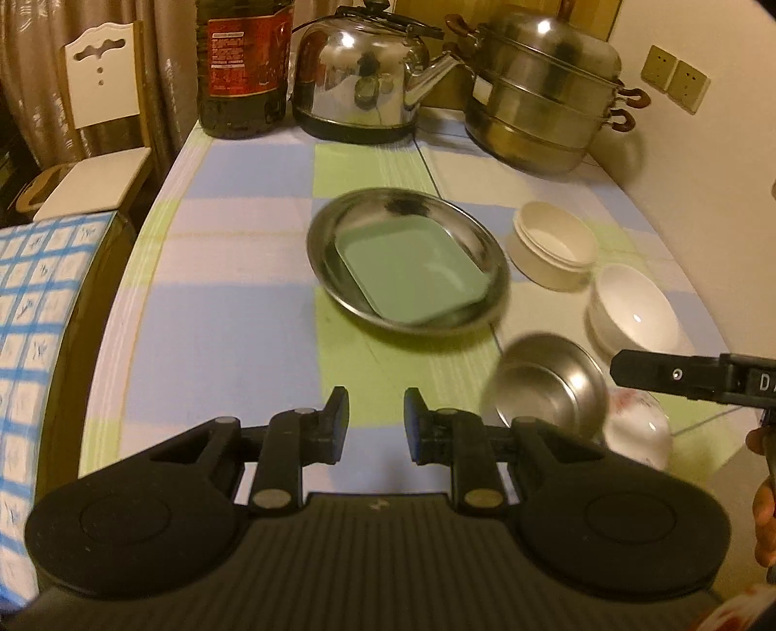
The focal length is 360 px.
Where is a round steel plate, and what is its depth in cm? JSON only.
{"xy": [323, 262], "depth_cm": 34.1}
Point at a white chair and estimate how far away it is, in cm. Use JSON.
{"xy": [102, 99], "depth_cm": 88.6}
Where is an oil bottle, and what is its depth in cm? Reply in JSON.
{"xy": [243, 68], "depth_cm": 42.3}
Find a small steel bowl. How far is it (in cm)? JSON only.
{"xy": [548, 384], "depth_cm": 31.7}
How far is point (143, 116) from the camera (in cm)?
100.5
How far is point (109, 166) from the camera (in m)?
0.983
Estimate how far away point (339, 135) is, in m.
0.535
